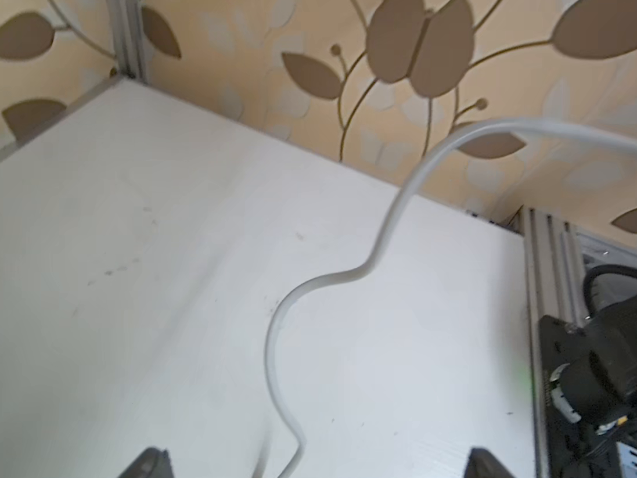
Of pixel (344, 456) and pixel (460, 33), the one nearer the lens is pixel (344, 456).
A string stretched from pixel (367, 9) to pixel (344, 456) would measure 53.0 cm.
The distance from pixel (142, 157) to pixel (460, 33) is 46.8 cm.
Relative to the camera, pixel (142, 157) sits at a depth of 55.3 cm.
